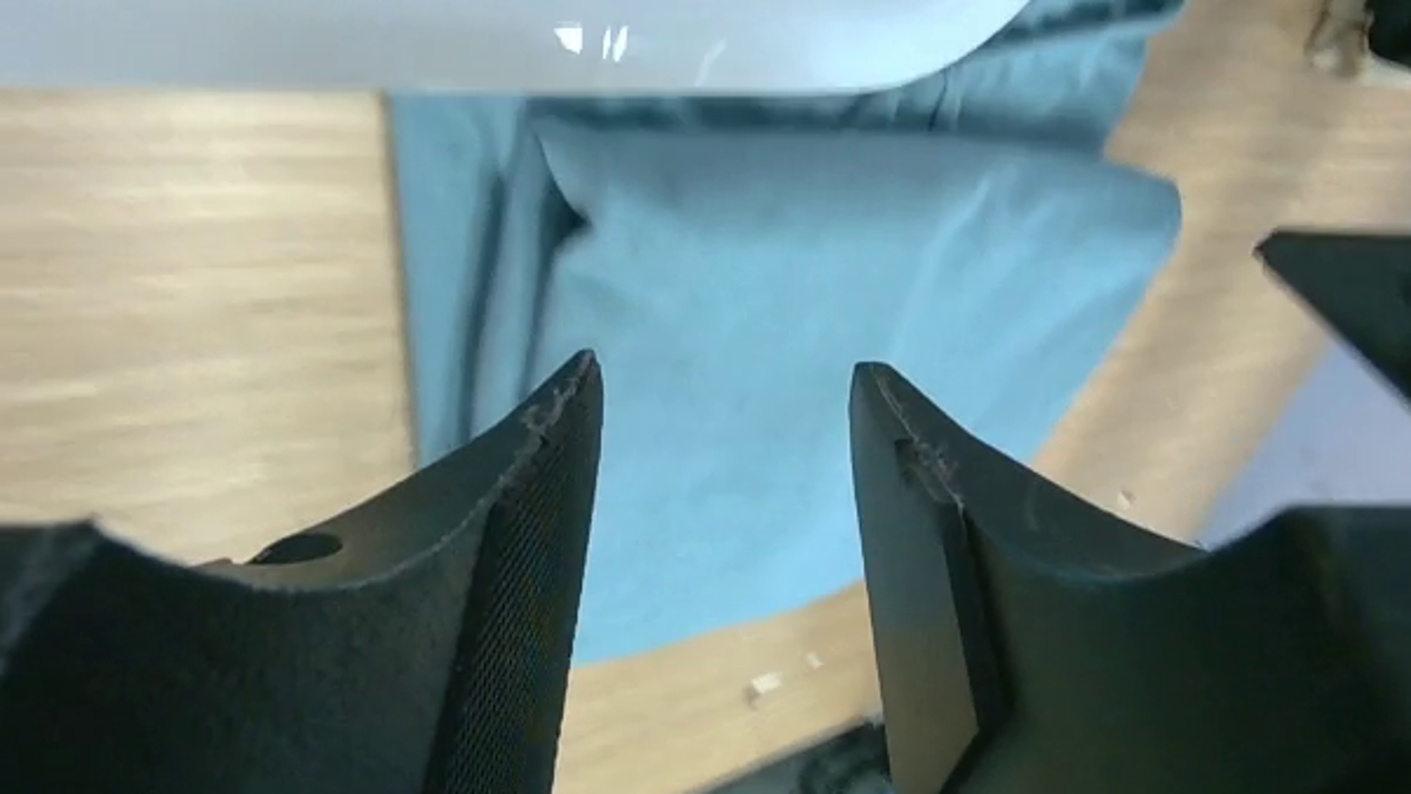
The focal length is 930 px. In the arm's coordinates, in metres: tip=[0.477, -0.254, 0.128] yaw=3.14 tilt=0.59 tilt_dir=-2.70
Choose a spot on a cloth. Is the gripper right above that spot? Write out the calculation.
Cloth: pixel (738, 250)
Where the gripper would land: (521, 127)
Error right in the image ≈ 0.044 m
Error up in the image ≈ -0.036 m
Image right, in the arm's axes = (cos(yaw), sin(yaw)) = (cos(3.14), sin(3.14)) = (-1.000, 0.002)
Image up, in the arm's axes = (-sin(yaw), cos(yaw)) = (-0.002, -1.000)
Move = error right * image right + error up * image up = 0.044 * (-1.000, 0.002) + (-0.036) * (-0.002, -1.000) = (-0.044, 0.036) m
New position = tip + move = (0.477, -0.254) + (-0.044, 0.036) = (0.433, -0.218) m
Distance to move = sqrt((-0.044)^2 + 0.036^2) = 0.057 m
Lined up (within 0.02 m)? 0.057 >= 0.02, so no
